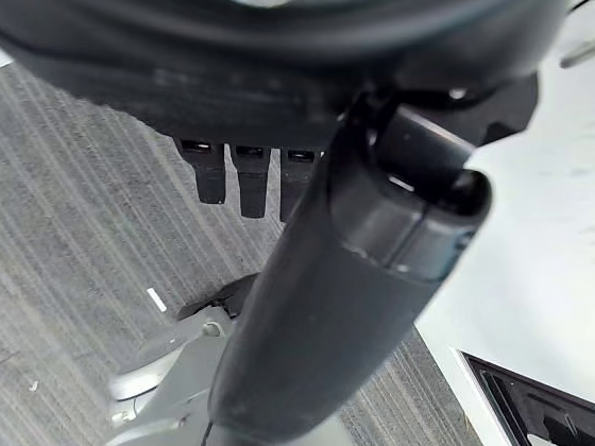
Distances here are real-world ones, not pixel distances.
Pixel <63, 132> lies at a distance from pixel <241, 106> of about 67 cm.
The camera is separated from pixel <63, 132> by 58 cm.
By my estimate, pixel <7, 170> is 57 cm from the camera.
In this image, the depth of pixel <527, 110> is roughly 6 cm.
